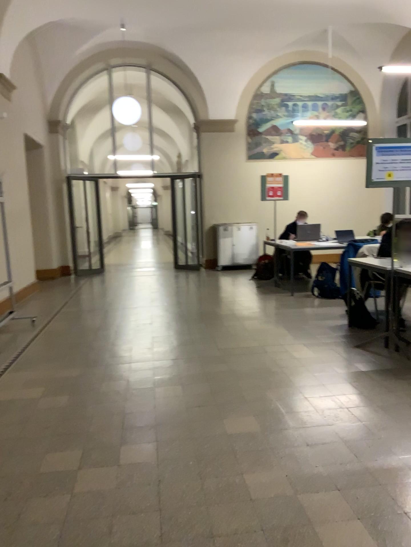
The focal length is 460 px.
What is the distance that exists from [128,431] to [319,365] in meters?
1.69

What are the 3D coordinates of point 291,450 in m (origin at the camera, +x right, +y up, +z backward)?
(0.45, -0.95, -2.37)

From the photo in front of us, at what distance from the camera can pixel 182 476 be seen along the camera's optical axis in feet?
7.15

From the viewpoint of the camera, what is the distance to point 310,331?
4.61m

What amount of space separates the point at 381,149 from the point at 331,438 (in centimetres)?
244

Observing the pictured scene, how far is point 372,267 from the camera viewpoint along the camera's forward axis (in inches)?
169

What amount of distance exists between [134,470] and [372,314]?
3179mm

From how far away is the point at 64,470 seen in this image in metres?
2.29

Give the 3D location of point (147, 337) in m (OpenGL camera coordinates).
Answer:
(-0.56, -0.70, -4.53)

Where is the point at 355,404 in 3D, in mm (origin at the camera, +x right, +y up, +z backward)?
(962, -872, -2914)

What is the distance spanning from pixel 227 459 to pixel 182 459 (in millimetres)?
229

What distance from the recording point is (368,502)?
76.7 inches

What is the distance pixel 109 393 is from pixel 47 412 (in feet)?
1.45

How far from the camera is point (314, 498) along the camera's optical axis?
1979mm

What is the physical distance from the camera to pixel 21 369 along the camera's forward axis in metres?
3.75

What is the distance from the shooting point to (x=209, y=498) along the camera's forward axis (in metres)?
2.00

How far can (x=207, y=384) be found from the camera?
3314 mm
